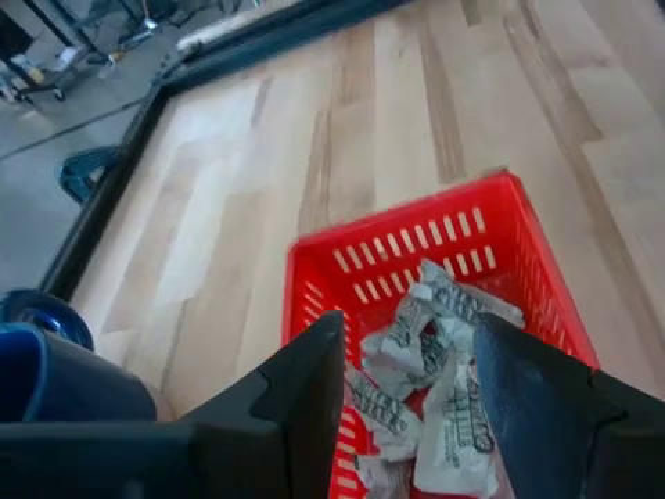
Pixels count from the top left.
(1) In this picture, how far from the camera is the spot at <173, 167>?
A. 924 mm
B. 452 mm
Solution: B
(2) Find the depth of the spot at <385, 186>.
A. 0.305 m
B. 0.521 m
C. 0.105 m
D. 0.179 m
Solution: A
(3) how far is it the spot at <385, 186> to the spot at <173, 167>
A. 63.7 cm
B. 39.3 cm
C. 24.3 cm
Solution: C
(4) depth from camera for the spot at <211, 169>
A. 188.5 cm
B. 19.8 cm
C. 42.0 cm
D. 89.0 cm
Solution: C
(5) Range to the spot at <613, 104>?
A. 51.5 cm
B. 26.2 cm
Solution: B
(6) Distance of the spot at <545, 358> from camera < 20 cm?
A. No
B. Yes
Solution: B
